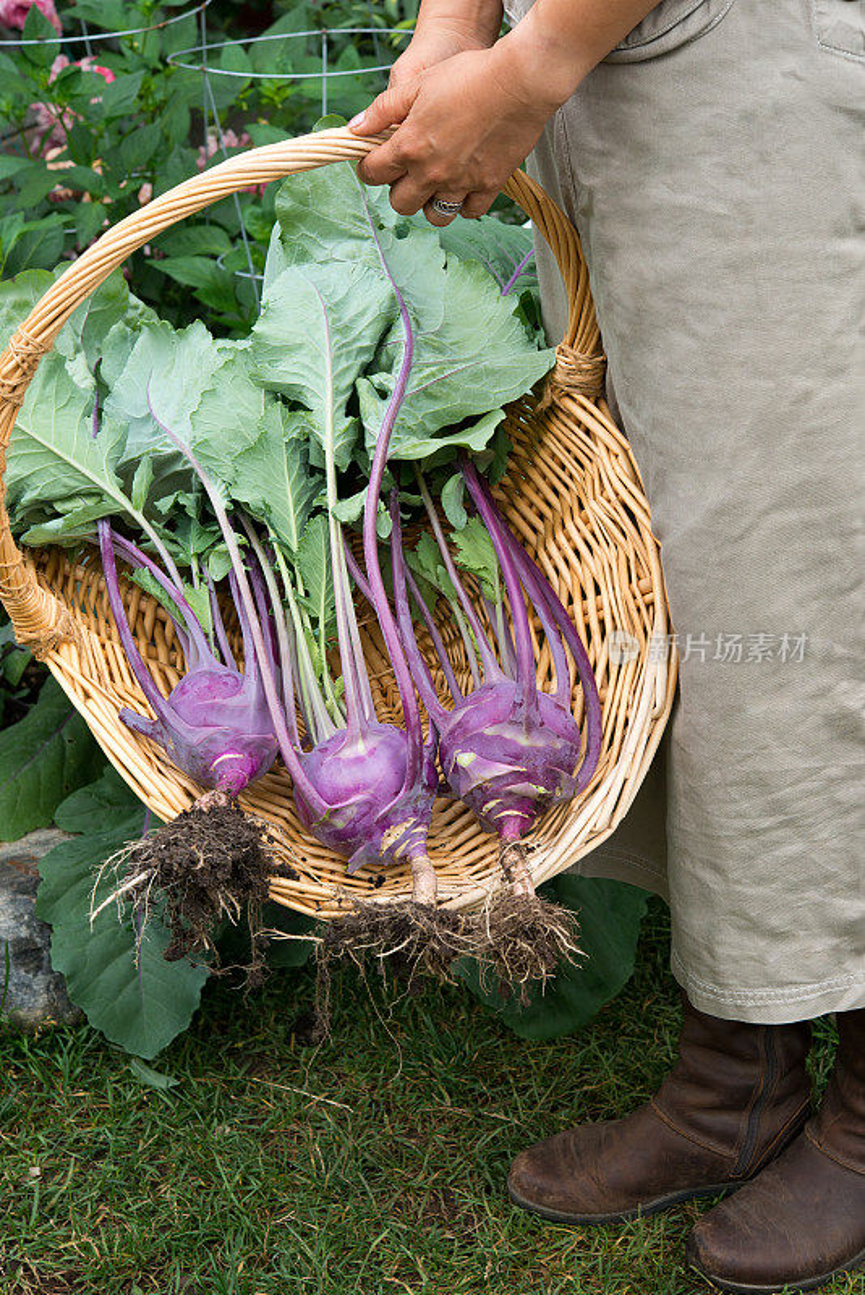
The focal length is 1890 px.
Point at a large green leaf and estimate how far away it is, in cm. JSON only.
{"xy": [436, 305], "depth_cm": 146.3}
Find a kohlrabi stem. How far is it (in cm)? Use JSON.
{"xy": [371, 534], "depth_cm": 140.1}
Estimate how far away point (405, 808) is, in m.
1.322
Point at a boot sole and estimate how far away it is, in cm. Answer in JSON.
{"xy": [624, 1213], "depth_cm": 139.2}
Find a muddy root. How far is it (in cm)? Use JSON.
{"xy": [200, 876], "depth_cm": 124.0}
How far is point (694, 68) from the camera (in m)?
1.180
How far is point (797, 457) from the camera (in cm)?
121.3
